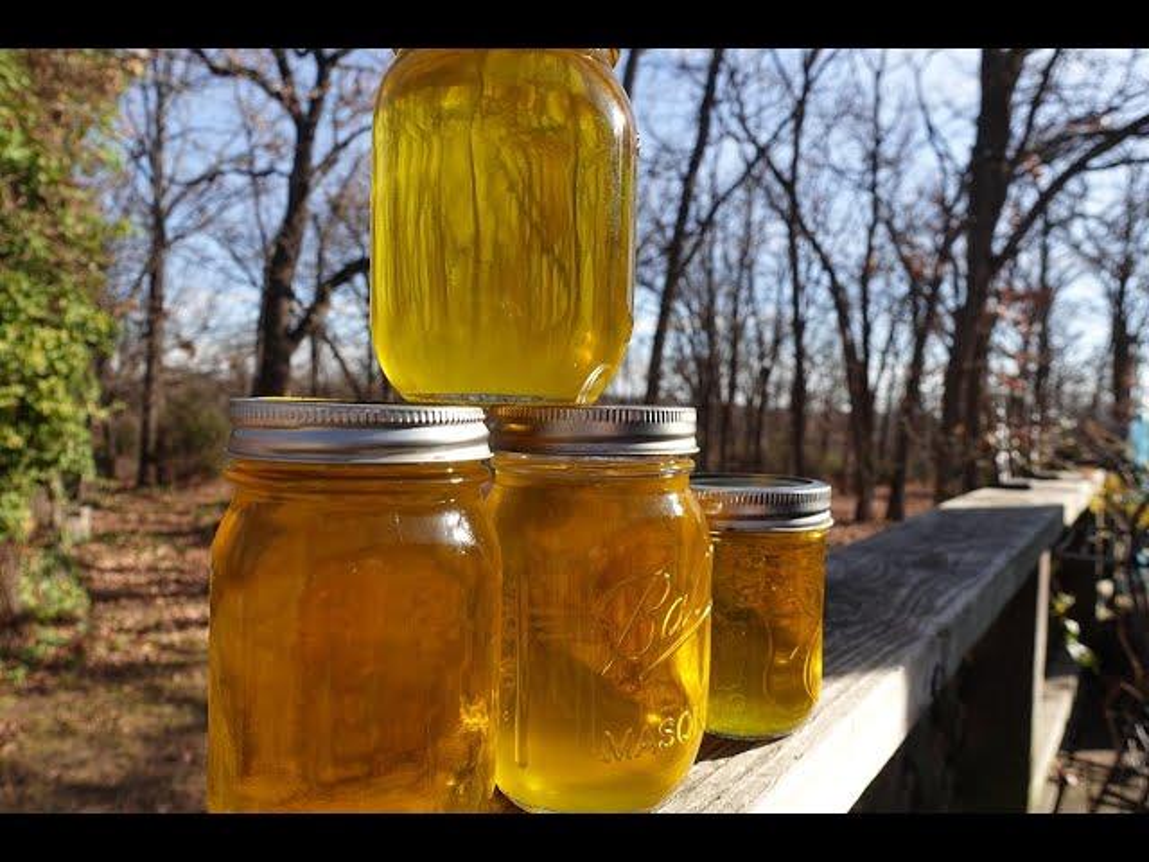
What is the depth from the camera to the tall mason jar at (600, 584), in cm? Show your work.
Edge pixels: (600, 405), (605, 813)
Real size across the line of sight ≈ 12.6 cm
Size in the image = √((605 − 600)² + (813 − 405)²) = 408 px
Focal length ≈ 930 px
Depth = focal length × real size / size in the image = 930 × 12.6 / 408 = 28.7 cm
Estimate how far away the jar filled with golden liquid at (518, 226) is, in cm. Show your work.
Edge pixels: (503, 50), (503, 403)
Real size across the line of sight ≈ 12.1 cm
Size in the image = 403 − 50 = 353 px
Depth = focal length × real size / size in the image = 930 × 12.1 / 353 = 31.9 cm
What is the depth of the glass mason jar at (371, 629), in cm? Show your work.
Edge pixels: (348, 400), (348, 811)
Real size across the line of sight ≈ 10.9 cm
Size in the image = 811 − 400 = 411 px
Depth = focal length × real size / size in the image = 930 × 10.9 / 411 = 24.7 cm
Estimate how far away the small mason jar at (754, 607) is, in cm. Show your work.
Edge pixels: (761, 475), (776, 739)
Real size across the line of sight ≈ 10.6 cm
Size in the image = √((776 − 761)² + (739 − 475)²) = 264 px
Depth = focal length × real size / size in the image = 930 × 10.6 / 264 = 37.3 cm
